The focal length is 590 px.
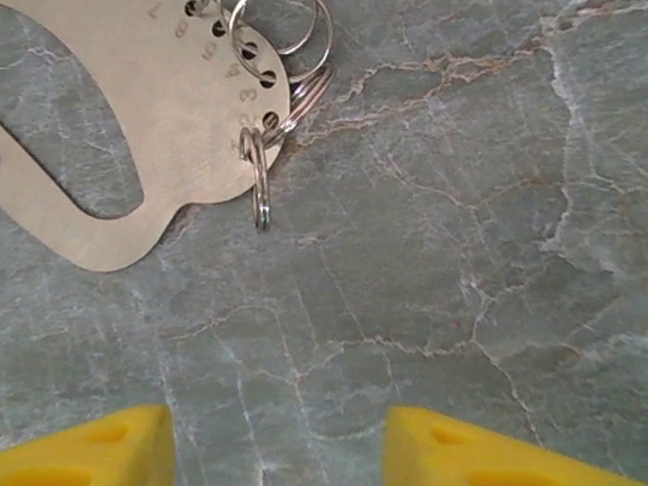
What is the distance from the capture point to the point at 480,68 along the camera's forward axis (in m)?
0.119

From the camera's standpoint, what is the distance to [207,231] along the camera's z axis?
0.141 metres

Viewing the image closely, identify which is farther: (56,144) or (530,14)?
(56,144)

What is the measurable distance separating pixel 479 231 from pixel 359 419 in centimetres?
4.7

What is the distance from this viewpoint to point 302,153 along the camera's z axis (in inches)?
5.21

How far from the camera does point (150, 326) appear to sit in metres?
0.147

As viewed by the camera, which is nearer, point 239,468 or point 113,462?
point 113,462

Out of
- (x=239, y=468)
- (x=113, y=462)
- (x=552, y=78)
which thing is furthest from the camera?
(x=239, y=468)

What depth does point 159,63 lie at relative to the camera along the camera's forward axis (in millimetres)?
143

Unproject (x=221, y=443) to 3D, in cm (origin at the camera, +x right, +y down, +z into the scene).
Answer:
(-2.5, 4.8, 14.1)

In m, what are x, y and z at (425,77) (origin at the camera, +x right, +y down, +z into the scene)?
(0.021, -0.035, 0.123)

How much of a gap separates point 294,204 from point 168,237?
0.115 ft

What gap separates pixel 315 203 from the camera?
0.132 metres

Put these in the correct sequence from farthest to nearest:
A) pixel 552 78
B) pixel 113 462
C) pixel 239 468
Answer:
1. pixel 239 468
2. pixel 552 78
3. pixel 113 462

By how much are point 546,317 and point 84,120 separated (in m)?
0.123

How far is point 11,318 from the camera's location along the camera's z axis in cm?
16.3

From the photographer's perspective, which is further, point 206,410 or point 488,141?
point 206,410

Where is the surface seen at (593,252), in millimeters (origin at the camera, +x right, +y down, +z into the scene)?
(50, 2, 114)

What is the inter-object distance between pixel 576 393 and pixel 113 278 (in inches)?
4.33

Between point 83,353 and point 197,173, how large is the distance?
0.195 ft

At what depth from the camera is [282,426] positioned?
135 millimetres

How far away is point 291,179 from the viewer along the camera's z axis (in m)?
0.133

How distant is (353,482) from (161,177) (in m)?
0.083
